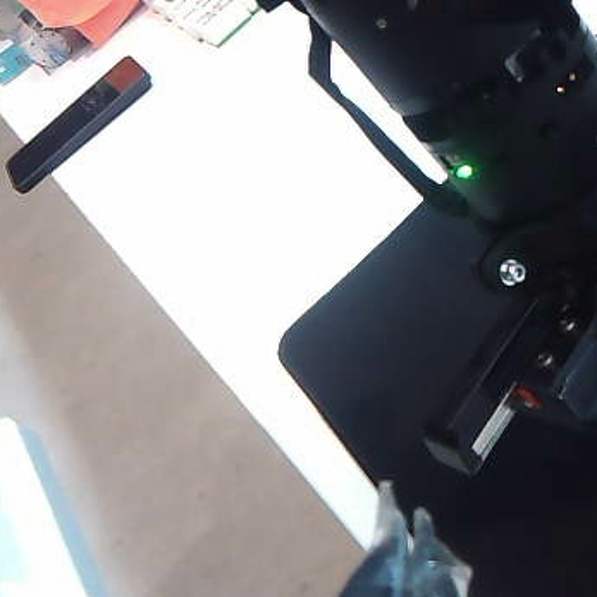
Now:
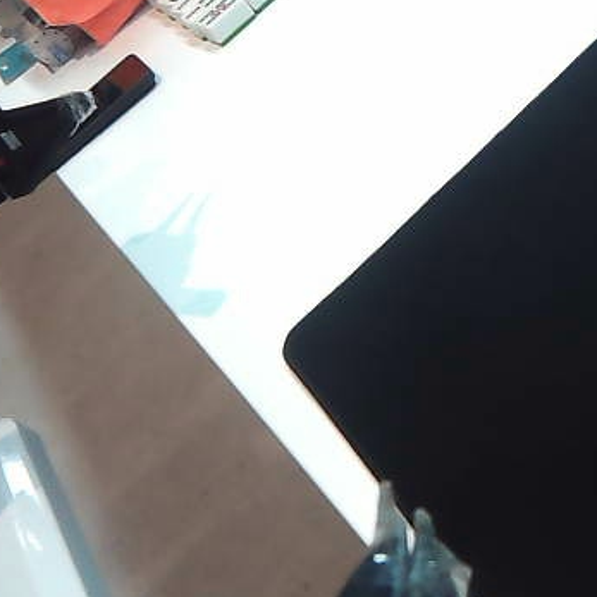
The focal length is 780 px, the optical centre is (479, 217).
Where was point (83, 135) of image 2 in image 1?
[78, 137]
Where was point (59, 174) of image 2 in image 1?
[54, 177]
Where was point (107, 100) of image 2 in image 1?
[103, 102]
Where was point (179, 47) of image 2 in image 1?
[176, 48]
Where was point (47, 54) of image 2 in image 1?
[44, 55]
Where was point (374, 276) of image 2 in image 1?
[369, 276]
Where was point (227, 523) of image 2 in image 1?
[226, 524]
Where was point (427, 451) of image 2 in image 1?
[422, 451]
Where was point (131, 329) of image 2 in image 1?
[129, 330]
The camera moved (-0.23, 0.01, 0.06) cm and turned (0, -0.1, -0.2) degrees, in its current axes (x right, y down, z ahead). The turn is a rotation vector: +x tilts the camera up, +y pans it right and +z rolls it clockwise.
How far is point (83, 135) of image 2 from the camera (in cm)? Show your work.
Match in image 1: (78, 137)
Lens distortion: small
Corrected for the turn = (78, 137) rotated by (0, 0.1, 0.2) degrees = (80, 136)
Disparity in x = 80 - 83 = -3 px, too small to triangulate
Depth by eye ≈ 70.8 cm
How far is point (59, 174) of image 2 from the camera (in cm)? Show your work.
Match in image 1: (54, 177)
Lens distortion: small
Corrected for the turn = (54, 177) rotated by (0, 0.1, 0.2) degrees = (56, 176)
Disparity in x = 56 - 59 = -3 px, too small to triangulate
Depth by eye ≈ 69.9 cm
